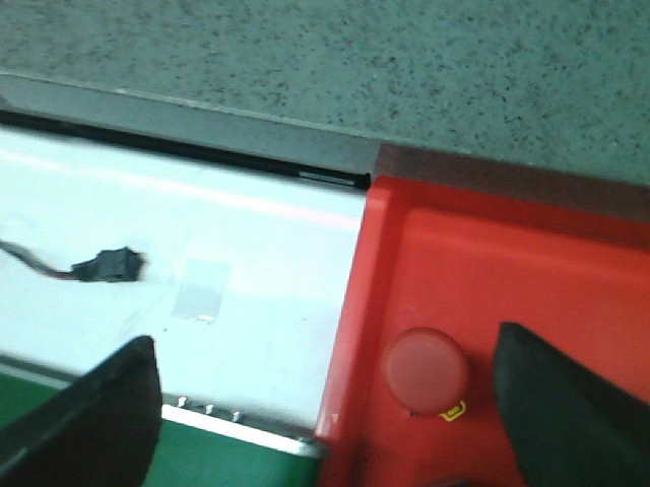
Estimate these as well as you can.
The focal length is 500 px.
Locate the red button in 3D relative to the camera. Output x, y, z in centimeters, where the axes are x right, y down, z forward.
(4.5, 5.8, 21.9)
